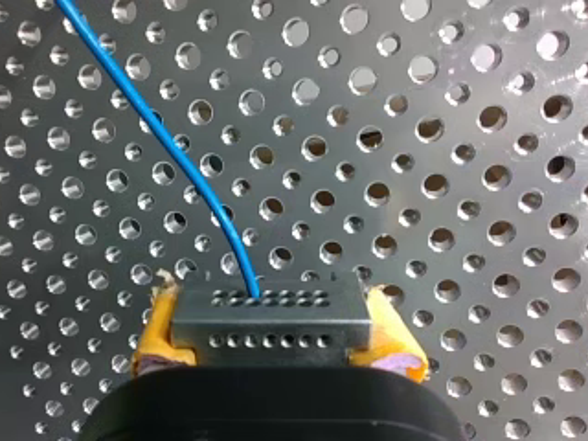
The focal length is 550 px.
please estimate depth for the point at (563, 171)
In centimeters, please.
The point at (563, 171) sits about 19.7 cm away.
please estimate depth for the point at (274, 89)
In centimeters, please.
The point at (274, 89) sits about 20.0 cm away.
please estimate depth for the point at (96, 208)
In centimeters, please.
The point at (96, 208) sits about 22.3 cm away.
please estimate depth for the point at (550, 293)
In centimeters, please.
The point at (550, 293) sits about 20.5 cm away.
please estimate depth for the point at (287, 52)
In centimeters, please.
The point at (287, 52) sits about 19.6 cm away.
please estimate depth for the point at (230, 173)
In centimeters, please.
The point at (230, 173) sits about 21.0 cm away.
